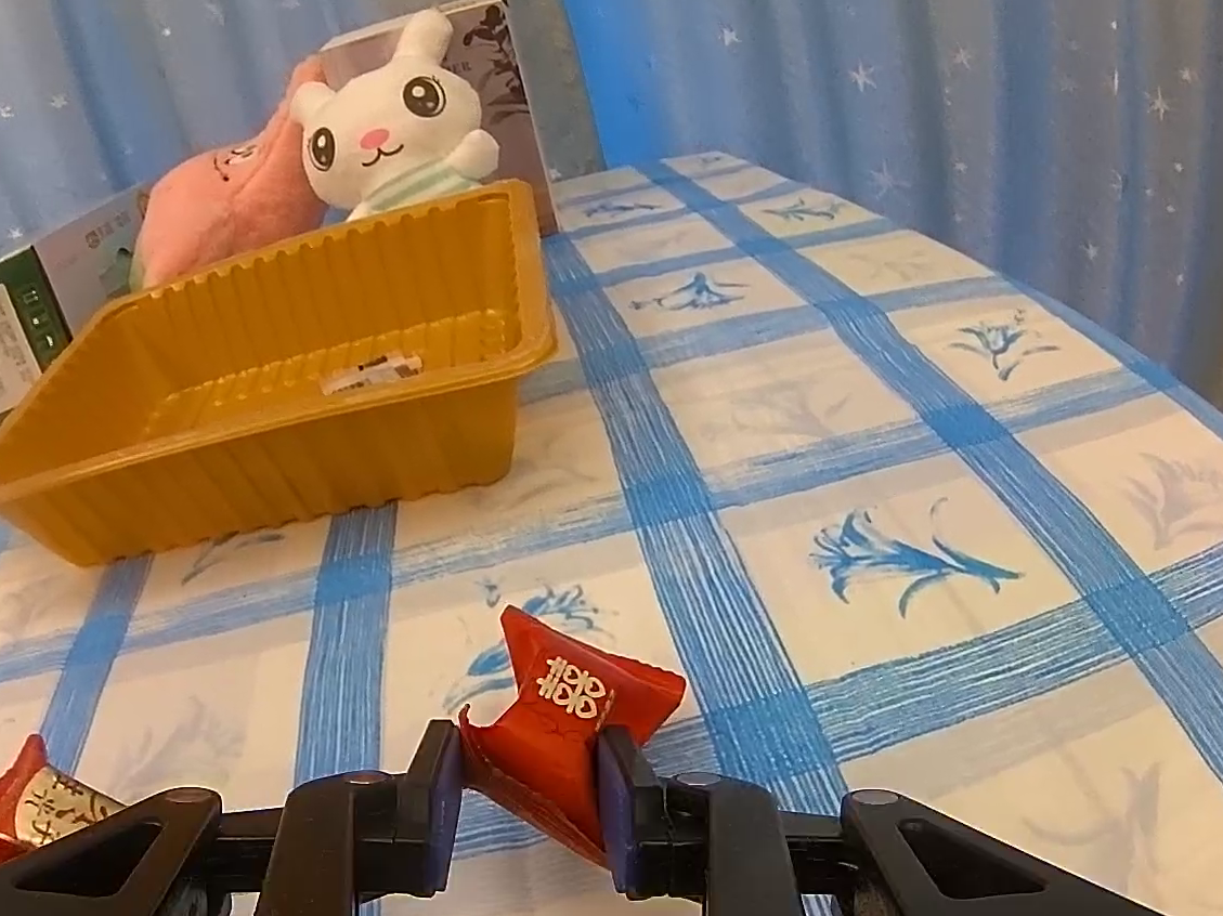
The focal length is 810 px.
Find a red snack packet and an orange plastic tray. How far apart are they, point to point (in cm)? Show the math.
Red snack packet: pixel (532, 760), depth ≈ 13.8 cm
Orange plastic tray: pixel (159, 478), depth ≈ 29.3 cm
Difference in the image plane ≈ 15.8 cm
Depth difference = 29.3 − 13.8 = 15.5 cm
Total distance = √(difference in the image plane² + depth difference²) = √(15.8² + 15.5²) = 22.1 cm
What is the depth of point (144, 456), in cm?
27.2
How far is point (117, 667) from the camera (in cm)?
28.1
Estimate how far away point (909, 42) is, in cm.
58.6
